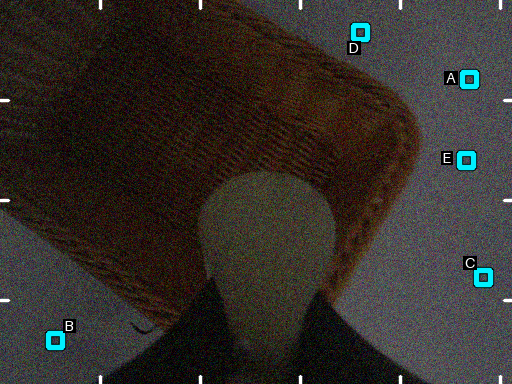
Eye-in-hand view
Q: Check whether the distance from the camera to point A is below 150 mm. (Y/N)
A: N
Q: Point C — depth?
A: 287 mm or so.
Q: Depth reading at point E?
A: 301 mm.
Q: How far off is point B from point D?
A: Straight line: 315 mm.
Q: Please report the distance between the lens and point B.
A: 289 mm or so.
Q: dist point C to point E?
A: Somewhere around 83 mm.
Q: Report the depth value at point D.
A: Depth: 313 mm.
